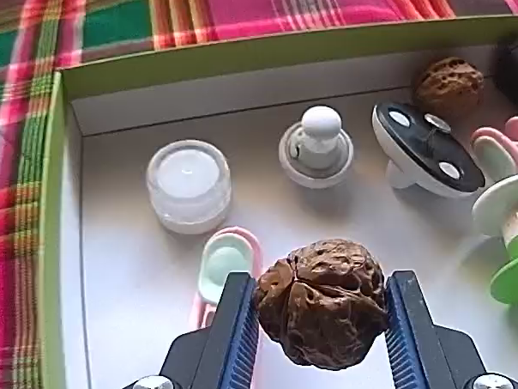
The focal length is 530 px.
To get the walnut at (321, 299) over to the tray at (116, 276), would it have to go right or left in the image? Answer in JSON.

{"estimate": "left"}

With the gripper camera view in mind, would the walnut be narrower than 10 millimetres? Answer in JSON.

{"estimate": false}

If the walnut were pushed to the tray at (116, 276), would it move closer to the viewer or farther from the viewer? Answer in JSON.

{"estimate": "farther"}

